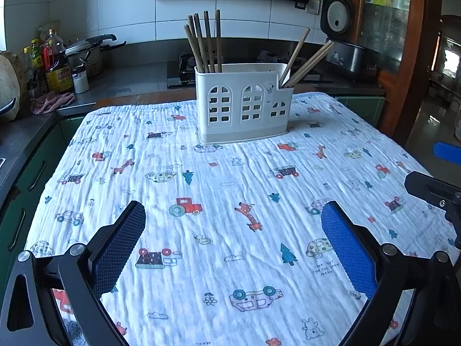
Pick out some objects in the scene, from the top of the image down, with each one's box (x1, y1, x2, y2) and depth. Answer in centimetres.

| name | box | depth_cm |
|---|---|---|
| wooden chopstick | [184, 25, 205, 73] | 30.5 |
| sauce bottle | [44, 29, 73, 93] | 65.0 |
| pressure cooker | [65, 34, 126, 77] | 74.8 |
| wooden chopstick | [282, 40, 334, 88] | 37.2 |
| gas stove | [167, 50, 320, 89] | 88.1 |
| white plastic utensil holder | [195, 63, 293, 144] | 40.0 |
| white seasoning jar | [72, 66, 89, 94] | 68.5 |

